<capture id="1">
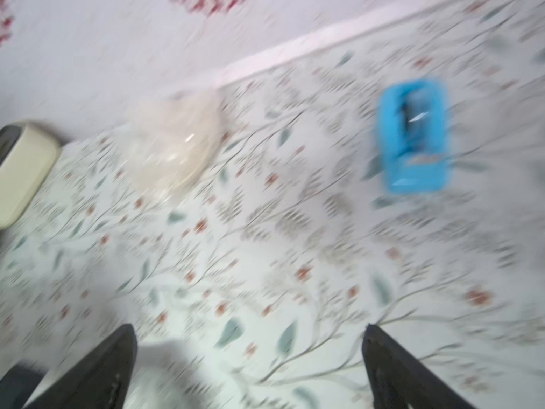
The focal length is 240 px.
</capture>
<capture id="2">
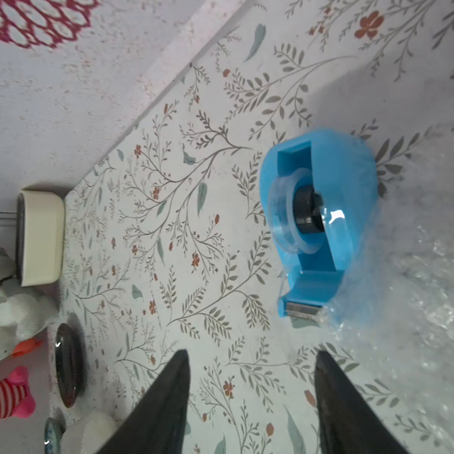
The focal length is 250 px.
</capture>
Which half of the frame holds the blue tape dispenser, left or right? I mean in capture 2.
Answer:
Right
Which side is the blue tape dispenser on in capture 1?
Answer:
Right
